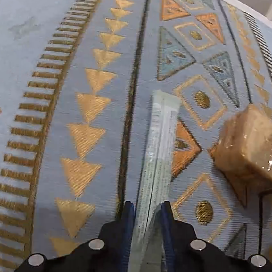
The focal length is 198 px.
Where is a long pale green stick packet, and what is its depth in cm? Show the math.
Location: (161, 151)
Opposite edges: (139, 184), (169, 188)
Span in the image = sqrt((169 - 139)^2 + (188 - 184)^2) = 30 px
True span ≈ 2.1 cm
Depth = focal length * true span / span in the image = 198 * 2.1 / 30 = 13.9 cm
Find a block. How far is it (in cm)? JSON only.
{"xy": [252, 147], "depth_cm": 12.8}
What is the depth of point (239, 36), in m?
0.235
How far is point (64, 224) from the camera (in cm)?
11.5
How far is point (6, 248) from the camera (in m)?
0.098
